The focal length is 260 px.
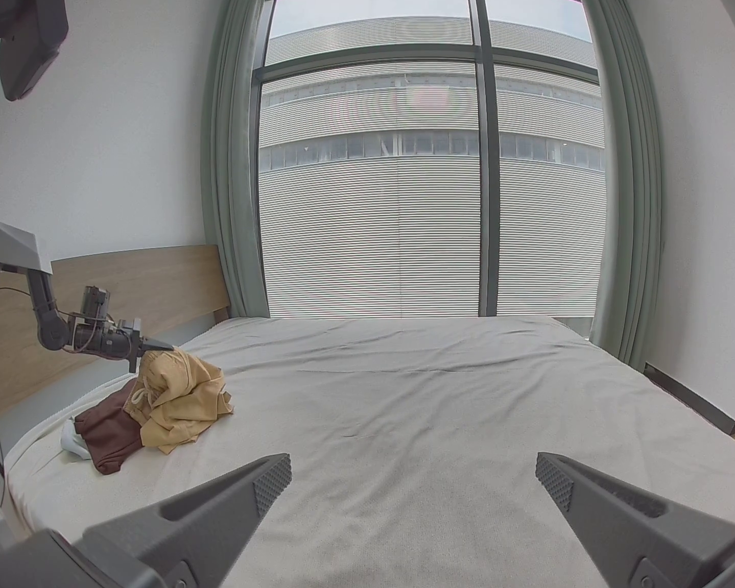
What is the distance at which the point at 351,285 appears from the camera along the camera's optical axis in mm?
1648

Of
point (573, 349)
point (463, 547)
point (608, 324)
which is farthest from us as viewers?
point (608, 324)

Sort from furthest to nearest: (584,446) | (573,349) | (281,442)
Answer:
(573,349) → (281,442) → (584,446)

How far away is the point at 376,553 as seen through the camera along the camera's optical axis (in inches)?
10.11

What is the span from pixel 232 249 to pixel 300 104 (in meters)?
1.01

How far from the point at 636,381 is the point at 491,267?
946 millimetres

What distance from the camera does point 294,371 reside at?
862mm

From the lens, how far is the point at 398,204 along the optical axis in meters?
1.54

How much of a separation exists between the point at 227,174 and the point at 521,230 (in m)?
1.75

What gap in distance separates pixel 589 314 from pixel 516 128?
3.983ft

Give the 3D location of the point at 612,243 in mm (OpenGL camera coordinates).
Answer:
(1362, 331, -1102)

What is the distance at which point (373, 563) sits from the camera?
0.24 meters

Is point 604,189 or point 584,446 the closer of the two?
point 584,446

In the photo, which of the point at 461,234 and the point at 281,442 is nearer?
the point at 281,442

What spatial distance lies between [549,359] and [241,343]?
128.4 centimetres

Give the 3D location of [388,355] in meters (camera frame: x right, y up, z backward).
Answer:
(0.074, -0.223, -0.944)

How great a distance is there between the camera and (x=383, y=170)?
1519mm

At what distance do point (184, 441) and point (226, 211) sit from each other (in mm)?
1367

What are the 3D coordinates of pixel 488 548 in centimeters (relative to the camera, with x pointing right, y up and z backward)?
(14.7, -33.6, -22.9)

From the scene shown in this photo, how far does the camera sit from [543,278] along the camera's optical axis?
4.375 ft

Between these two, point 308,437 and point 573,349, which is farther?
point 573,349

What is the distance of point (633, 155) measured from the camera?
0.97m

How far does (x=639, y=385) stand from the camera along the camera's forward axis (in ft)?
1.66
